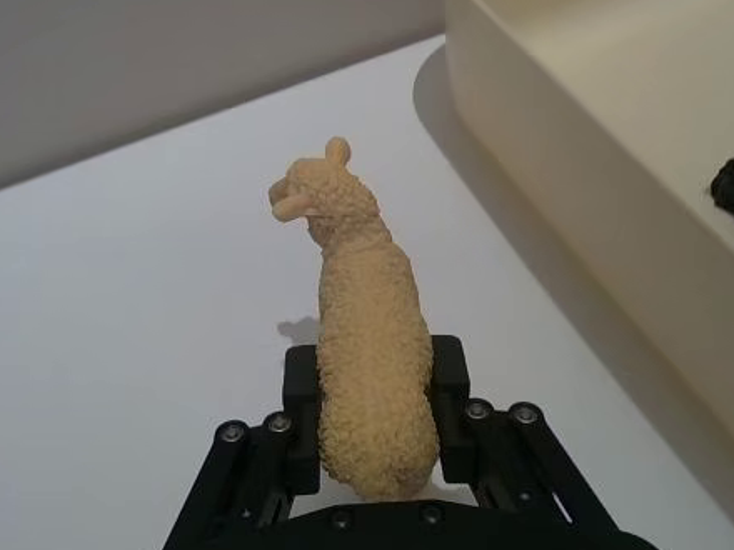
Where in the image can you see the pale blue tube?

I can't tell, because I don't see any pale blue tube.

Compare the spot at (x=506, y=462) with the spot at (x=92, y=327): which one is closer to the camera? Reply in plain English.

Of the spot at (x=506, y=462) and the spot at (x=92, y=327), the lower depth value goes to the spot at (x=506, y=462).

Which one's further back, the spot at (x=139, y=392) or the spot at (x=563, y=75)? Reply in plain English.

From the camera's viewpoint, the farther of the spot at (x=139, y=392) and the spot at (x=563, y=75) is the spot at (x=563, y=75).

Point to the cream woolly toy alpaca, then give the depth in centimeters.

(x=364, y=344), 16.1 cm

